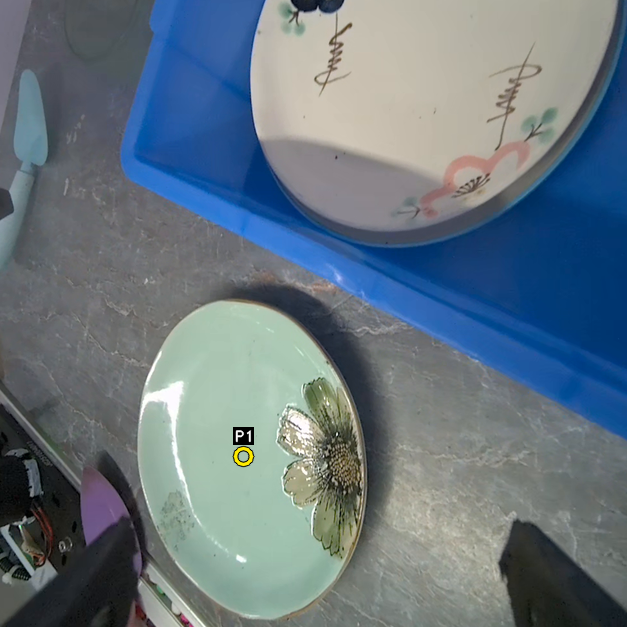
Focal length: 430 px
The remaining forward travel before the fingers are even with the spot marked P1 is seventeen centimetres.
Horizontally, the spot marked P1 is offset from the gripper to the left.
